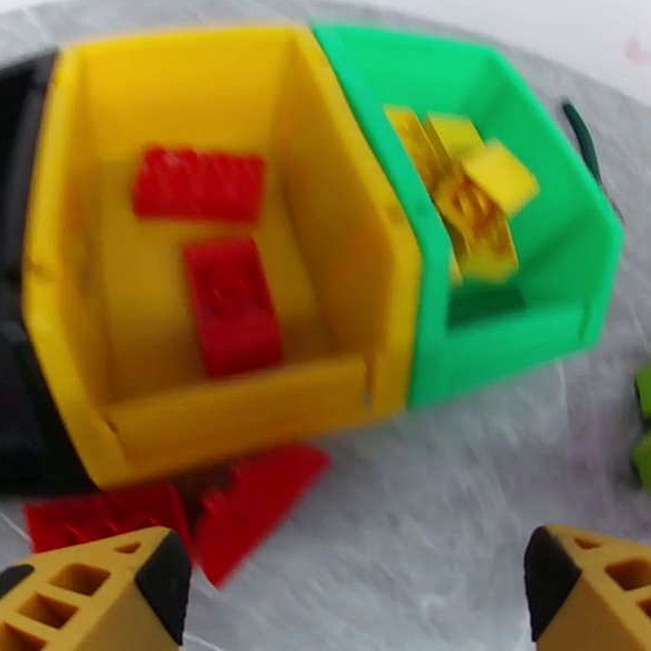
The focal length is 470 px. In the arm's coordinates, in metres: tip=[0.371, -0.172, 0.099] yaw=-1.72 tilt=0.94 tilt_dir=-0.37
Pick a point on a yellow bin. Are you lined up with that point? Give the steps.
Yellow bin: at (242, 405)
Where the gripper would land if it went straight down: (296, 539)
Offset right in the picture ~ -0.026 m
Offset up in the picture ~ 0.045 m
Picture right, in the arm's axes = (cos(yaw), sin(yaw)) = (cos(-1.72), sin(-1.72)) = (-0.149, -0.989)
Picture up, in the arm's axes = (-sin(yaw), cos(yaw)) = (0.989, -0.149)
Move = offset right * picture right + offset up * picture up = -0.026 * (-0.149, -0.989) + 0.045 * (0.989, -0.149) = (0.048, 0.019) m
Target = tip + move = (0.371, -0.172) + (0.048, 0.019) = (0.419, -0.153) m
Distance to move = sqrt(0.048**2 + 0.019**2) = 0.052 m
Lined up (within 0.02 m)? 0.052 >= 0.02, so no
